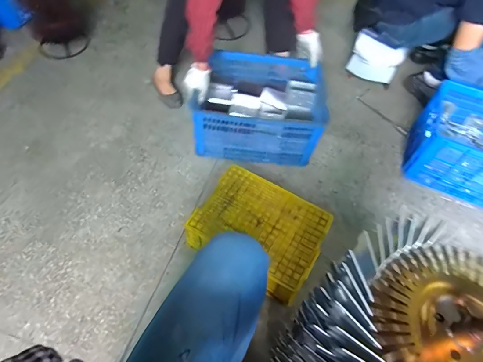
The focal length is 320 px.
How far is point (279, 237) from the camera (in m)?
0.99
